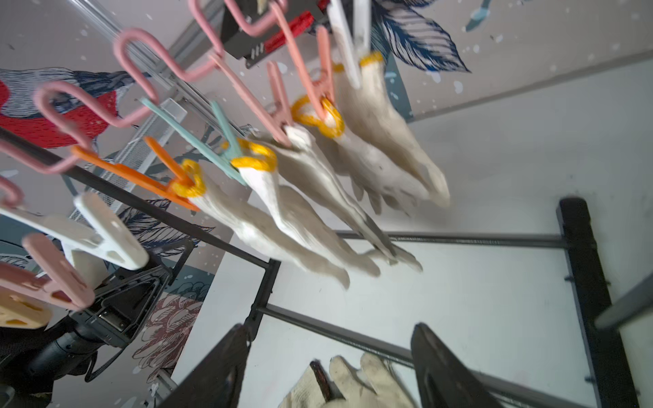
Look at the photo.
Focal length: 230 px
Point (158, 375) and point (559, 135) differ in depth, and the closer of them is point (559, 135).
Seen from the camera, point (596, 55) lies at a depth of 16.6 inches.
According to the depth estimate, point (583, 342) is 10.6 inches from the camera.
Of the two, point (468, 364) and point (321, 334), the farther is point (321, 334).
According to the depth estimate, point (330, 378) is 15.9 inches from the camera.
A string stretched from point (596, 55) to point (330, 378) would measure 28.8 inches.
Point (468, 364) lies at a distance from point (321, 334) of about 9.6 inches.
